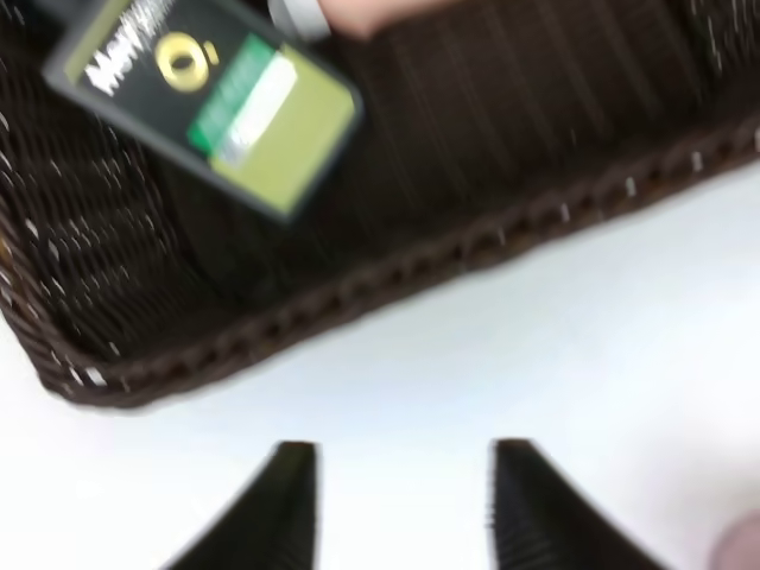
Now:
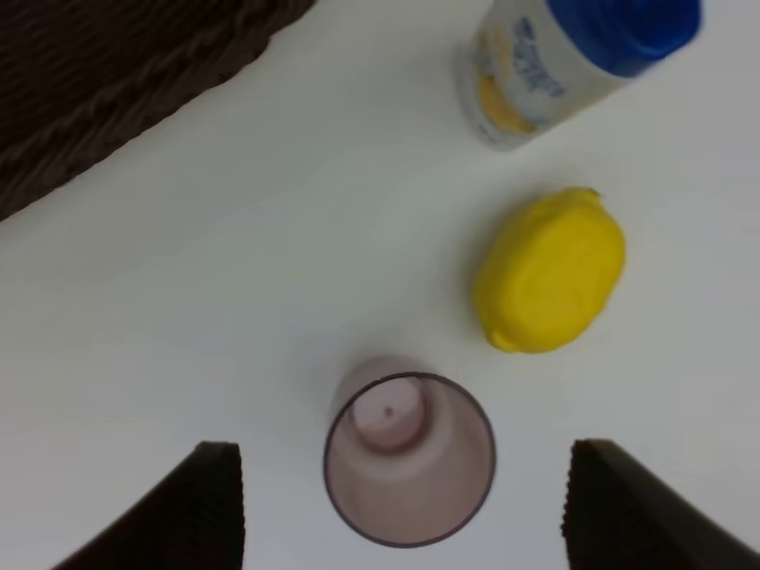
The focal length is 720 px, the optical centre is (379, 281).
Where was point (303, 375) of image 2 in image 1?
[671, 502]
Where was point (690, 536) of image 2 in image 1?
on the gripper
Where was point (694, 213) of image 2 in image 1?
out of view
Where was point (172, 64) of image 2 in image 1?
[720, 139]
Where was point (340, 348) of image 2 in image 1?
[724, 480]
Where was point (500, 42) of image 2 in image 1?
out of view
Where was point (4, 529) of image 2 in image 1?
out of view
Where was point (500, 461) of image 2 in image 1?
out of view
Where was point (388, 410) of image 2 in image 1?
out of view
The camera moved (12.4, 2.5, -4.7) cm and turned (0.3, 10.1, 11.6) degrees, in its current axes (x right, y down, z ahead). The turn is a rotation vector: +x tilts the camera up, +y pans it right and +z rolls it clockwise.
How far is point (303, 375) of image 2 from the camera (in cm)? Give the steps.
Same point in image 1: (671, 502)
Lens distortion: small
Without the rotation = (671, 502) rotated by (-0.3, -10.1, -11.6) degrees = (569, 446)
Parallax in x = 569 − 303 = 266 px
Pixels from centre = 569 − 379 = 190 px
Depth = (focal length × move right − pixels from centre × move ahead) / parallax = (720 × 12.4 − 190 × (-4.7)) / 266 = (8928 − (-893)) / 266 = 9821 / 266 = 36.9 cm
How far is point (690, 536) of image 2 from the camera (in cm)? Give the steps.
Same point in image 1: it moves with the camera, so can't triangulate
Depth by eye ≈ 8.6 cm
